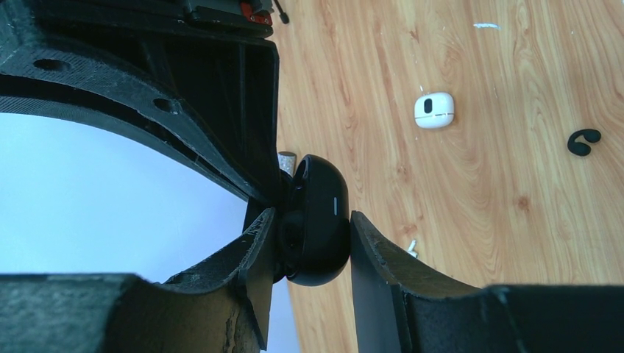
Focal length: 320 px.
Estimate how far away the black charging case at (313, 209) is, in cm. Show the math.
Real size ≈ 6.1 cm
Edge pixels: (313, 155), (313, 285)
Size in pixels = 285 - 155 = 130 px
Distance = focal length × real size / size in pixels = 320 × 6.1 / 130 = 15.0 cm
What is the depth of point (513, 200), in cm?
36.7
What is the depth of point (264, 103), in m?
0.15
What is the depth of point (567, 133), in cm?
31.8
